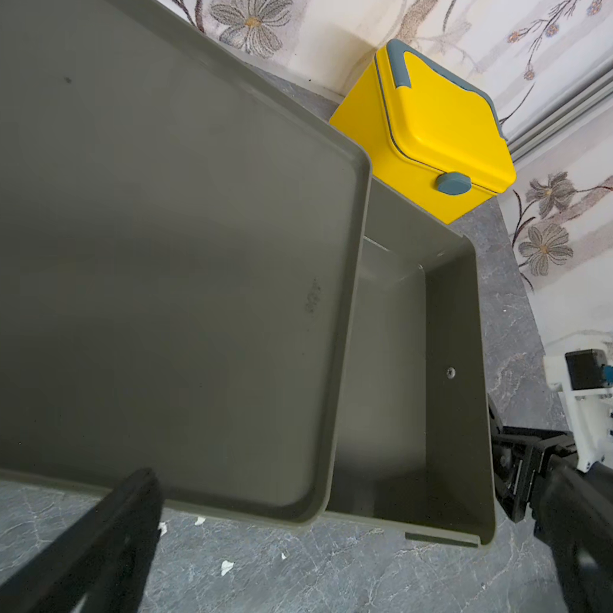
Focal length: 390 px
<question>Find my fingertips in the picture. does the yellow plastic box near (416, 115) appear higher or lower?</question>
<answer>Higher.</answer>
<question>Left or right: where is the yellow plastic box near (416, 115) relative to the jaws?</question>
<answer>Right.</answer>
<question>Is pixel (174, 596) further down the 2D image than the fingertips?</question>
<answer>Yes.</answer>
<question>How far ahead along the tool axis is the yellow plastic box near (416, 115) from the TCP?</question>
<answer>About 0.409 m.</answer>
